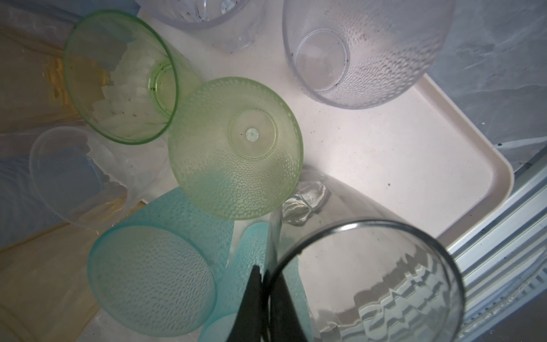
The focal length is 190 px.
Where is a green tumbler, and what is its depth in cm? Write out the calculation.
Location: (234, 148)
Endpoints: (235, 77), (235, 220)
Size in the image = 220 - 77 = 143 px
True size ~ 7.6 cm
Depth = focal length * true size / size in the image = 190 * 7.6 / 143 = 10.1 cm
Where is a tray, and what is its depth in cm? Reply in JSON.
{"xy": [385, 148], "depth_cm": 20.0}
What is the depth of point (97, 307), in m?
0.14
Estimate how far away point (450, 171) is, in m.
0.20
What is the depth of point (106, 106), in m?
0.14
